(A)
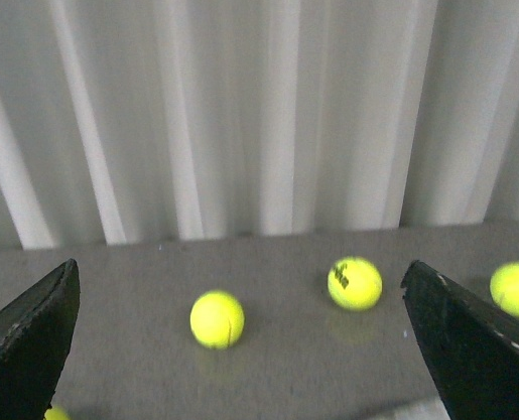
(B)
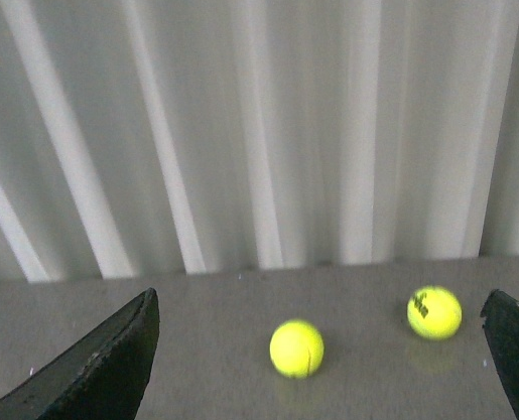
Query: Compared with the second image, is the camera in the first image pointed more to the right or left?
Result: right
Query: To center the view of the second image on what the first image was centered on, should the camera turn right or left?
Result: right
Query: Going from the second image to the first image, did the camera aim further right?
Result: yes
